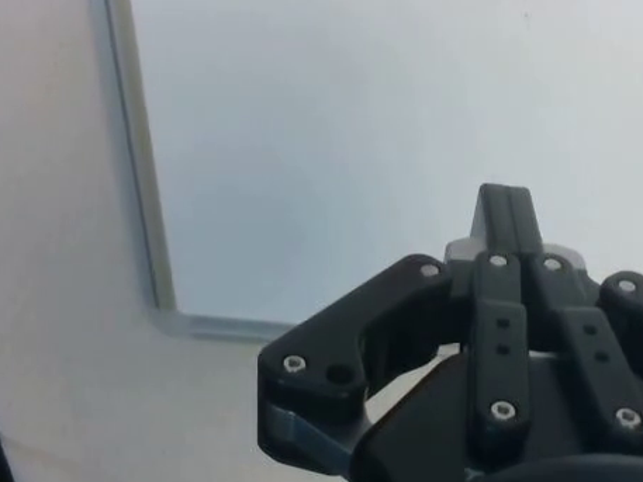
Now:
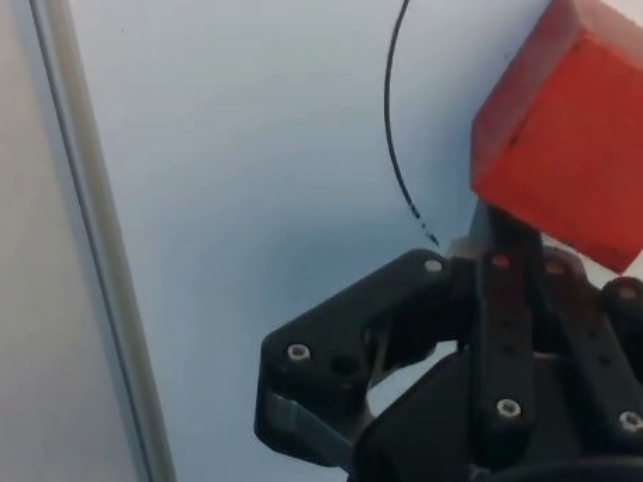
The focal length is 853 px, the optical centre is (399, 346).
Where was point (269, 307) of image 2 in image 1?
out of view
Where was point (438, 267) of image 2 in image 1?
moved
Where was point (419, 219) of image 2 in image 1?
out of view
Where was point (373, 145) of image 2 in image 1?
out of view
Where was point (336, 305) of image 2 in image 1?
moved
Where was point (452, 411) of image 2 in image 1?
moved
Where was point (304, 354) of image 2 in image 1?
moved
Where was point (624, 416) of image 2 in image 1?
moved
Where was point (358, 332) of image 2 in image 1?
moved
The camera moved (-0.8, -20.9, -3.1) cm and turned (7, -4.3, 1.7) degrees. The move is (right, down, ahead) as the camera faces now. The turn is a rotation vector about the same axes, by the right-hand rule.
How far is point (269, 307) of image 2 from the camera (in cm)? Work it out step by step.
Same point in image 1: out of view, so can't triangulate
Estimated depth ~ 31.8 cm
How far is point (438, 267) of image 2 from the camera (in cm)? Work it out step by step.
Same point in image 1: it moved, so can't triangulate
Estimated depth ~ 19.3 cm
